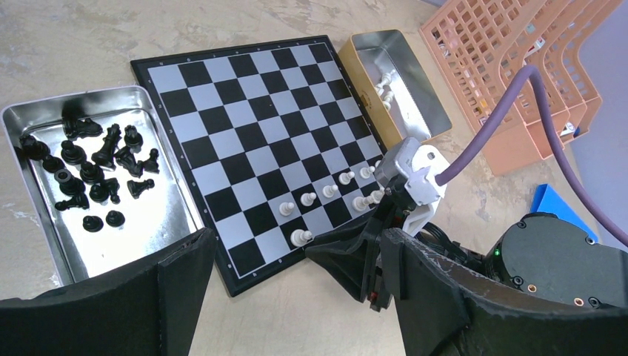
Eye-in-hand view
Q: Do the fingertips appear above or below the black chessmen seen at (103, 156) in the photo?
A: below
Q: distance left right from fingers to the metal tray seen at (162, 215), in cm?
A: left 15.5 cm
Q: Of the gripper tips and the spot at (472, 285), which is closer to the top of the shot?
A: the gripper tips
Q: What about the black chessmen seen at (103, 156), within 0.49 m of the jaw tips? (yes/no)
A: yes
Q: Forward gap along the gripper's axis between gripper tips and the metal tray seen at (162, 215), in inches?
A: around 4.6 in
